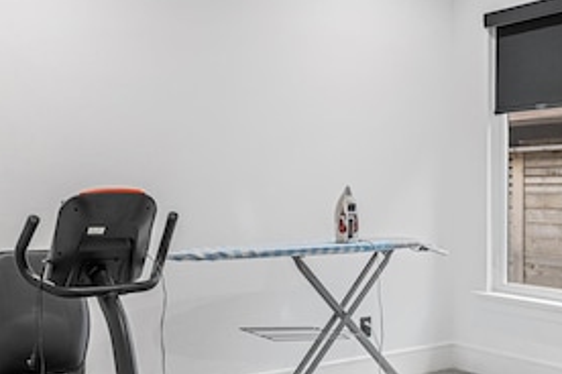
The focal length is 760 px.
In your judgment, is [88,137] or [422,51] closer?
[88,137]

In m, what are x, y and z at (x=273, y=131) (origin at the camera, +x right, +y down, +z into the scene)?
(-0.03, -0.30, 4.04)

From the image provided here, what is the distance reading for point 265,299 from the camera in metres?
4.00

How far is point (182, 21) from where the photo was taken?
3794 millimetres

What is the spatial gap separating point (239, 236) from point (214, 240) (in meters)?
0.15

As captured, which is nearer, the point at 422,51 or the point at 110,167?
the point at 110,167

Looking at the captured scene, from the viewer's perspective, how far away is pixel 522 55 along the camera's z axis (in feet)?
13.9

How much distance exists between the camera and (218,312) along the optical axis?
3.85 meters

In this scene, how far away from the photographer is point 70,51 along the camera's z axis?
3.52m

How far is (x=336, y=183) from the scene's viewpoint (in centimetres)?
424

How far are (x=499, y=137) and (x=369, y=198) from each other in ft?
2.96

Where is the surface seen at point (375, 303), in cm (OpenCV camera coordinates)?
(56, 68, 437)

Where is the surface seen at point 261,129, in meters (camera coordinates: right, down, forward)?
(-0.09, -0.30, 4.01)

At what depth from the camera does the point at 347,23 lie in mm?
4285

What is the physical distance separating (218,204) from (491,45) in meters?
1.92

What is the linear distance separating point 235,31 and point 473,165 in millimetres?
1675

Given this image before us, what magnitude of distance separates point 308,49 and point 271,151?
1.99 ft

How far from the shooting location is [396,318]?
445 cm

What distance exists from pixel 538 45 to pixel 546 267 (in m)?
1.27

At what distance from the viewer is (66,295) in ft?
6.19

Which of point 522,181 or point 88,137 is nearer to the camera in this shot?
point 88,137
